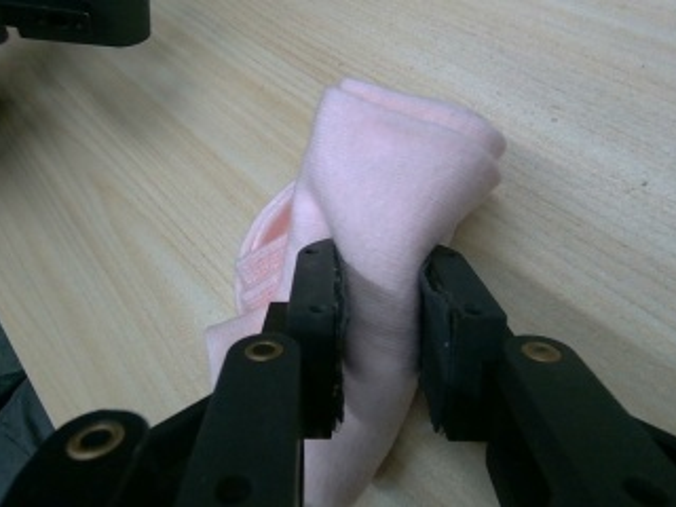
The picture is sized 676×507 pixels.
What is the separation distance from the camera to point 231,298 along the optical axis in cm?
14.0

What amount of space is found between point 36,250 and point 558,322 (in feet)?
0.617

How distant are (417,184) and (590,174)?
0.167 ft

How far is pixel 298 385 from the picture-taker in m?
0.061

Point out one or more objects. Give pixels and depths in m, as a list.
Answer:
- pink cloth (398, 201): 0.088 m

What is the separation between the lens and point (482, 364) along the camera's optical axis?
7.0 cm

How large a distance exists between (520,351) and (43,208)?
193 millimetres

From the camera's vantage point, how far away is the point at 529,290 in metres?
0.109

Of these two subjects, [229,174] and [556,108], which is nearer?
[556,108]

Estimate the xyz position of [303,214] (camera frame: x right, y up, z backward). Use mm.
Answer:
(-8, 9, -102)

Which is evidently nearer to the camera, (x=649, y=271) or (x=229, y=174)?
(x=649, y=271)

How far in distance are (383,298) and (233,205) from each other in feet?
0.256

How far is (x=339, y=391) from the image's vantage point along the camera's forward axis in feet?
0.250

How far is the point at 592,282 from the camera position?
0.104 m

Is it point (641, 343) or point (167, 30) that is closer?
point (641, 343)

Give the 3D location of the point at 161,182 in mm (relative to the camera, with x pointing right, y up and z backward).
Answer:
(-63, 25, -164)

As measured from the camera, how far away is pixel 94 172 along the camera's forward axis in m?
0.179

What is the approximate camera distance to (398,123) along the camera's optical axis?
0.302ft
